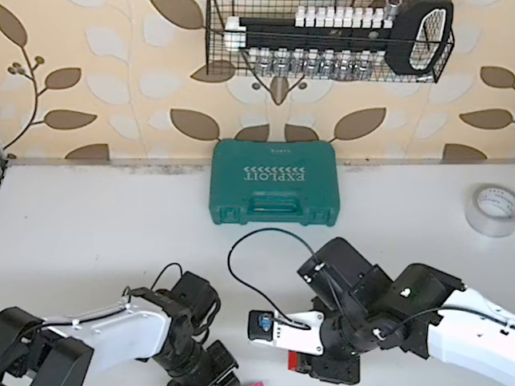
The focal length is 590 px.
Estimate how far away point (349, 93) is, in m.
1.140
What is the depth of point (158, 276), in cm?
82.3
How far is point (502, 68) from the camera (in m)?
1.092
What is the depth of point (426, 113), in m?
1.166
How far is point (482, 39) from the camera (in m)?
1.036
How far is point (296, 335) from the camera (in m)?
0.700
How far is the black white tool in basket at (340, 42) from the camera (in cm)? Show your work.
Opposite edges: (339, 5), (341, 79)
True size ≈ 11.2 cm
Size in pixels = sqrt((341 - 339)^2 + (79 - 5)^2) = 74 px
Distance from the camera = focal length * true size / size in pixels = 590 * 11.2 / 74 = 89.3 cm
